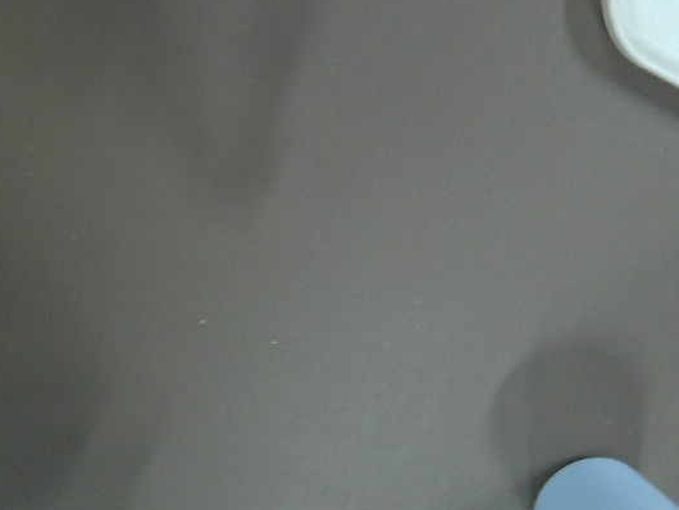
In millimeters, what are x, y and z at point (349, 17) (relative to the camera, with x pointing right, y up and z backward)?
(4, 92, -228)

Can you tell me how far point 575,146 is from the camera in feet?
0.835

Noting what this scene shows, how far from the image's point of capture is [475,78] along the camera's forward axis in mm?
241

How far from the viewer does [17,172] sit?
0.753ft

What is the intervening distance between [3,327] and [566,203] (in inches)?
9.71

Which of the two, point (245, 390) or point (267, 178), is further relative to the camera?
point (245, 390)

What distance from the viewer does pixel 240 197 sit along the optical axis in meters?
0.244

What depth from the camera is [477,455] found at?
0.296 meters

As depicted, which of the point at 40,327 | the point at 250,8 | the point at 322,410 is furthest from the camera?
the point at 322,410

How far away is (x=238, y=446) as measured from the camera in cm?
27.8

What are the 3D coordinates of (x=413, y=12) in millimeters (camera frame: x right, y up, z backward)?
(29, 94, -230)

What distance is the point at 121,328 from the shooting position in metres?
0.254

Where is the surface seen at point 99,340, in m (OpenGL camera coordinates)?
(-0.103, -0.037, -0.254)

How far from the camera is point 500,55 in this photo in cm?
23.9

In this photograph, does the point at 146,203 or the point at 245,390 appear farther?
the point at 245,390

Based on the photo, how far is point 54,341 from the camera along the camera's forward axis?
0.826 feet

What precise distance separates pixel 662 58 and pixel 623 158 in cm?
4.2

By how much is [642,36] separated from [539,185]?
0.070 meters

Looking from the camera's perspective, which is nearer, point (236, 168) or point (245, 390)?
point (236, 168)

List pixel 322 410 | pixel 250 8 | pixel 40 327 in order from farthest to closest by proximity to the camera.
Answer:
pixel 322 410
pixel 40 327
pixel 250 8

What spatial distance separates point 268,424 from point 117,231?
11.1cm

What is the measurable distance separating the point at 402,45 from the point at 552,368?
0.539 feet

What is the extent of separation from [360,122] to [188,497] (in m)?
0.191
